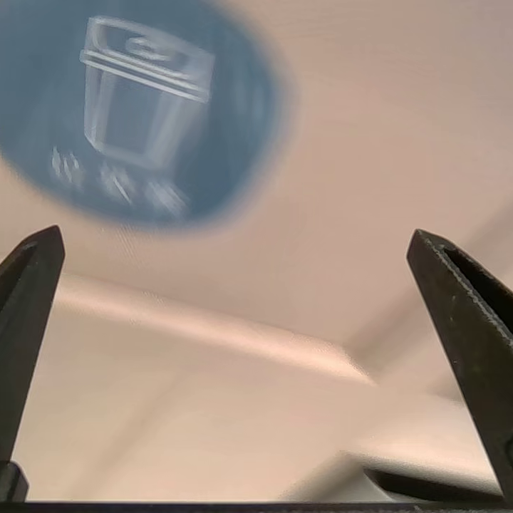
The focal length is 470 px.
I'm curious how wide the icon at [135, 113] is. [centimeters]
4.0 cm.

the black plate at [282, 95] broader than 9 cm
Not in view.

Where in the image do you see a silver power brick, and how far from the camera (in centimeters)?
Not in frame.

